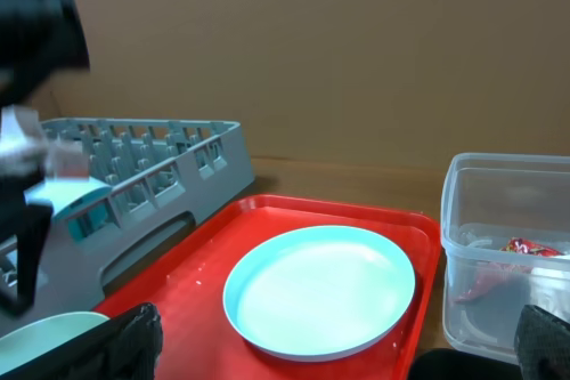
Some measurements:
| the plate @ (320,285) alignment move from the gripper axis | 0.8 inches left, then 7.0 inches down |
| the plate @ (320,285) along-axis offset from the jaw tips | 9.0 inches |
